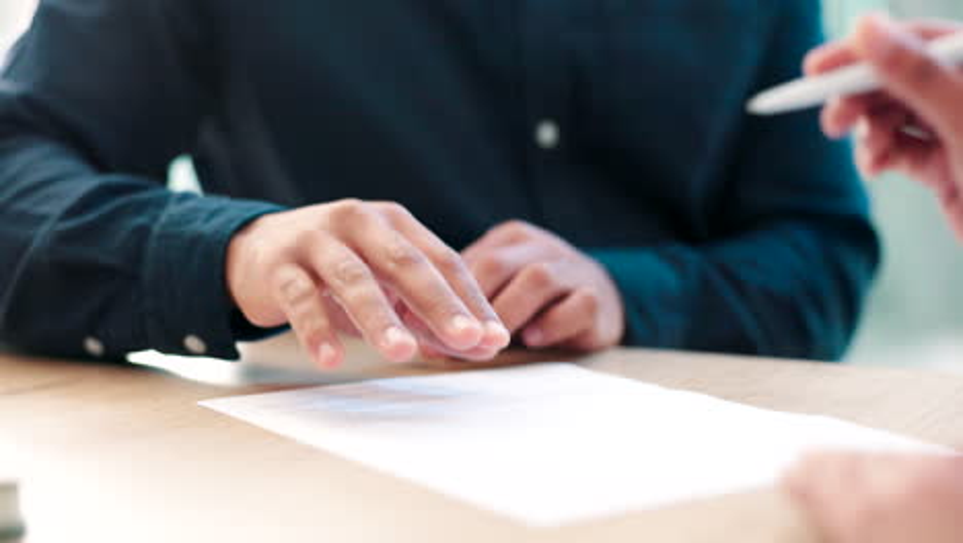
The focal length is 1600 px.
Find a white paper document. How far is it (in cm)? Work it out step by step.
Location: (554, 439)
Edge pixels: (208, 402), (937, 451)
Size in the image = sqrt((937 - 208)^2 + (451 - 402)^2) = 731 px
Physical size ≈ 35.0 cm
Distance = focal length * physical size / size in the image = 1600 * 35.0 / 731 = 76.6 cm
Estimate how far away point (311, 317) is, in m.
0.86
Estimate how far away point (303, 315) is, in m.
0.86
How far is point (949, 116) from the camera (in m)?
0.74
